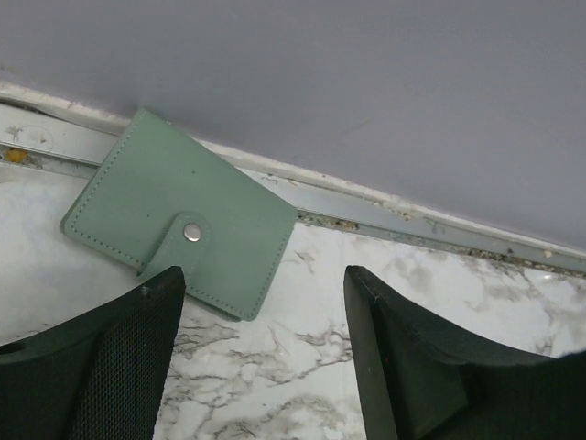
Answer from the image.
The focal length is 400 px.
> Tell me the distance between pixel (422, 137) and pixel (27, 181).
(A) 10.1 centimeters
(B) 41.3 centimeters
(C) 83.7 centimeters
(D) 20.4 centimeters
D
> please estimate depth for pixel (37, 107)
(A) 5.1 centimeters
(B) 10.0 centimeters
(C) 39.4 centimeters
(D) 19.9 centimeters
D
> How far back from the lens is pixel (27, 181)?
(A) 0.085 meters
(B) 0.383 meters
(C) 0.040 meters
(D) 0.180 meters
D
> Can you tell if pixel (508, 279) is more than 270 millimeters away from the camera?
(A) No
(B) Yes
B
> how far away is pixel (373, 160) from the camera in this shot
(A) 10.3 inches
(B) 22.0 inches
A
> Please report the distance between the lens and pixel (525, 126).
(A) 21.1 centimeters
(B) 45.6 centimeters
A
